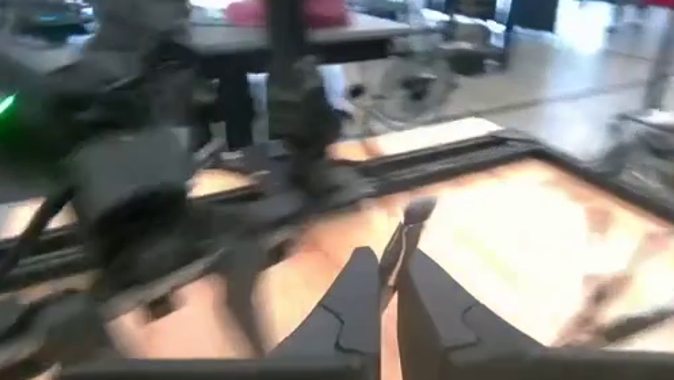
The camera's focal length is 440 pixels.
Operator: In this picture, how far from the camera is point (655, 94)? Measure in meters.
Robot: 3.270
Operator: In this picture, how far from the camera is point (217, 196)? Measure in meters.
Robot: 0.525
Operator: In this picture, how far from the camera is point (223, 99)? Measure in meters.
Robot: 0.782
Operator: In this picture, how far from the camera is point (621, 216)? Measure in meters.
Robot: 0.527
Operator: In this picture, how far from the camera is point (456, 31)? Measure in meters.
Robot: 4.603
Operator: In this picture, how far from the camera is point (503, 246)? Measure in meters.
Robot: 0.476
